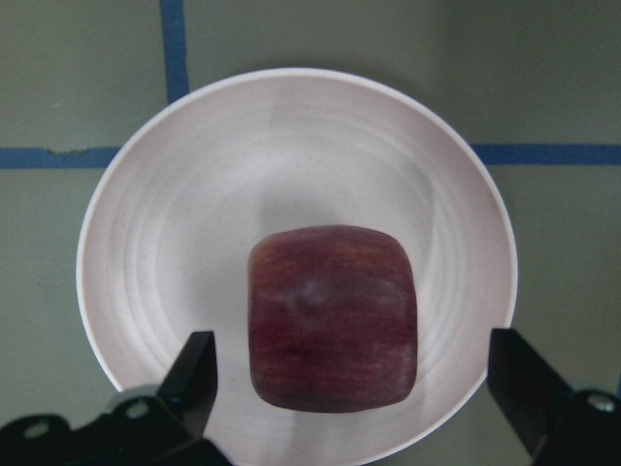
Input: Based on this photo, what's the distance between the spot at (480, 426) and the spot at (333, 319) in m? No need to be exact. Reply in plain English.
Output: I'd say 0.16 m.
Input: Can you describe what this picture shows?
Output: A dark red, rounded, blocky object sits on a pale pinkish plate, with black gripper fingers at the lower edges and strips of tape on the grey-green surface beneath.
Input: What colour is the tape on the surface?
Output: The tape is blue.
Input: Quick one: depth of the spot at (333, 319) in m? No need to be exact. Reply in plain English.
Output: Its depth is about 0.15 m.
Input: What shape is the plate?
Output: The plate is round.
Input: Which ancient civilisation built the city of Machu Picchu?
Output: The Inca civilisation built Machu Picchu.
Input: distance the spot at (142, 325) and the spot at (146, 99)
Answer in m. No need to be exact. Reply in plain English.
Output: About 0.11 m, straight-line.
Input: Tell me how far into the scene the spot at (142, 325) sits, measured from the camera. Answer in m. No need to be exact. Reply in plain English.
Output: Around 0.22 m.
